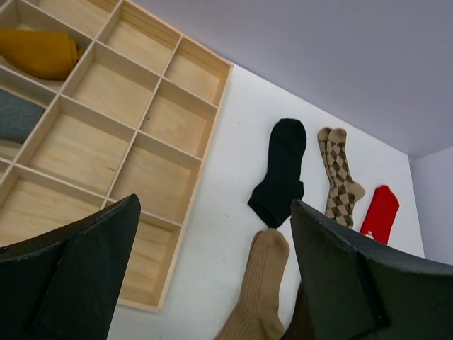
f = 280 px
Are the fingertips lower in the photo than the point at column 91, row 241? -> no
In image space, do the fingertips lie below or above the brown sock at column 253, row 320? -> above
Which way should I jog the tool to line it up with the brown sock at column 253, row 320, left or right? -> right
